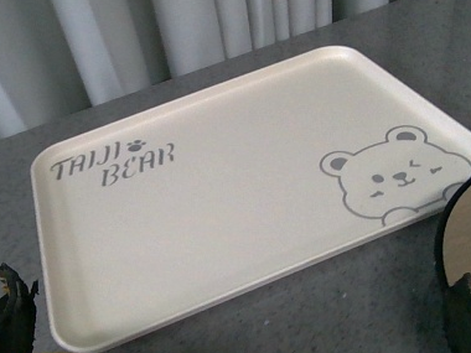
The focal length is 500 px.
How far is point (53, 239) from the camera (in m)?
0.451
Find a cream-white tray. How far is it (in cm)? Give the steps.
Position in the image: (205, 197)
Edge pixels: (43, 261), (434, 107)
Size in the image = √((434 − 43)² + (261 − 107)²) = 420 px
Real size ≈ 38.4 cm
Depth = focal length × real size ÷ size in the image = 500 × 38.4 ÷ 420 = 45.7 cm
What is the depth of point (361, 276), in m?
0.363
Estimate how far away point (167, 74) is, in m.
0.661
